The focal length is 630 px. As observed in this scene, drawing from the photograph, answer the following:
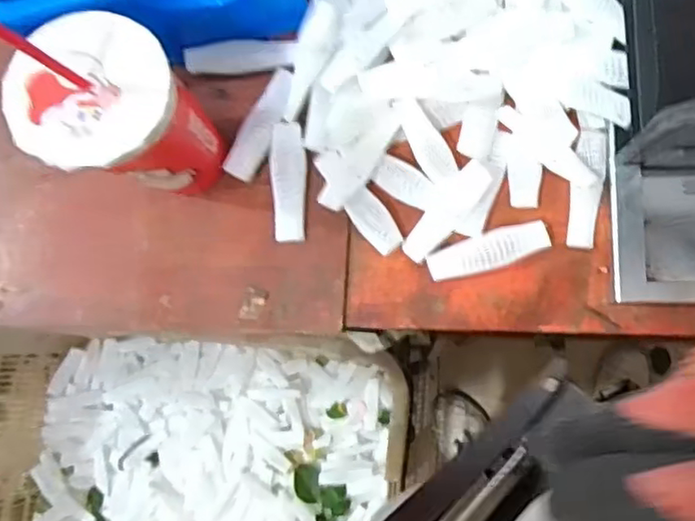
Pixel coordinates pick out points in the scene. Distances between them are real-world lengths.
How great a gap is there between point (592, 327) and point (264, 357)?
802 millimetres

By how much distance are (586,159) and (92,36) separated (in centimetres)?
32.7

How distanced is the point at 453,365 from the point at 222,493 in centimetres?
47.4

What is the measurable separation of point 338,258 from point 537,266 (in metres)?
0.150

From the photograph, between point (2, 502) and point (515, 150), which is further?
point (2, 502)

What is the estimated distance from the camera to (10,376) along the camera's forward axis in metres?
1.187

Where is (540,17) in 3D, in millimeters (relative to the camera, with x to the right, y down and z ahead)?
(147, -184, 447)

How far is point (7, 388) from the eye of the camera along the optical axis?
118.4 centimetres

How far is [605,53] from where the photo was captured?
1.394 feet

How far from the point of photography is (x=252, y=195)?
1.602ft

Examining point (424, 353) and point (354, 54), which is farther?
point (424, 353)

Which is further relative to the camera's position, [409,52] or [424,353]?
[424,353]

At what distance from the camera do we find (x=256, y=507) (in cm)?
114.7

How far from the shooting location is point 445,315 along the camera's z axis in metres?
0.463

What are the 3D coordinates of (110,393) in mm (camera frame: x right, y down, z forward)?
(-409, 234, 1238)

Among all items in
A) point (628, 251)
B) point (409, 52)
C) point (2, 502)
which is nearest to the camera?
point (628, 251)

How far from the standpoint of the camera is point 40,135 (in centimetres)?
37.9

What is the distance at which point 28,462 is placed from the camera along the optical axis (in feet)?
4.124

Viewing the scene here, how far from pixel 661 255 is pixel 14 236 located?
0.500m

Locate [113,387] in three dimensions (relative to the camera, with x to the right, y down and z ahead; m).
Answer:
(-0.415, 0.229, 1.268)

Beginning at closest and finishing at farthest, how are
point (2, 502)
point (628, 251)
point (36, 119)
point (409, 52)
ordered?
point (36, 119), point (628, 251), point (409, 52), point (2, 502)

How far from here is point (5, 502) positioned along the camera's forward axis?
120.3 cm

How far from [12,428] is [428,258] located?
1.009 meters
